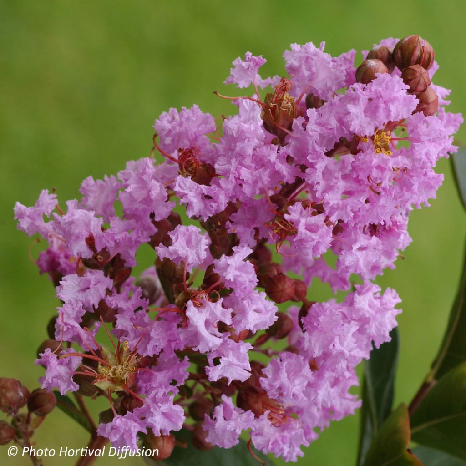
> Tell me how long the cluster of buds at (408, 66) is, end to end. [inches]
Physically, the cluster of buds at (408, 66) is about 0.7 inches in length.
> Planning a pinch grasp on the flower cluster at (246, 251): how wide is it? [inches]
The flower cluster at (246, 251) is roughly 2.6 inches across.
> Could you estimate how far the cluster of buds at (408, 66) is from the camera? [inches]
Seen from the camera, the cluster of buds at (408, 66) lies at a depth of 8.2 inches.
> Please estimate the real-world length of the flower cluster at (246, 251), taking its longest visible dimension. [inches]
At its longest, the flower cluster at (246, 251) measures roughly 4.5 inches.
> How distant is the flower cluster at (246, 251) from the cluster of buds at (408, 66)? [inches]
From the cluster of buds at (408, 66) to the flower cluster at (246, 251) it is 2.2 inches.
